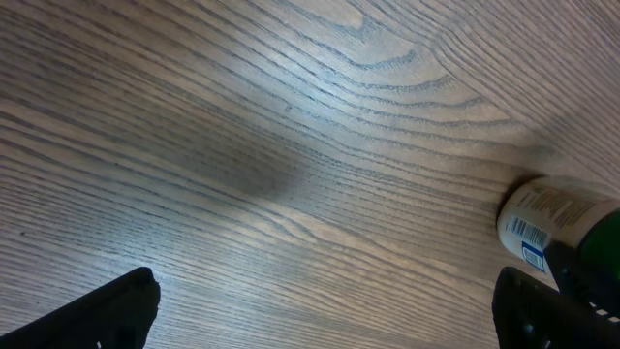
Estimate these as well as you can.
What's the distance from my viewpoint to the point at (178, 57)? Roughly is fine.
16 cm
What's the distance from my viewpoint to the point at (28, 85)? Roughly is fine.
15 cm
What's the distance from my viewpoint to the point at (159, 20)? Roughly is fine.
16 cm
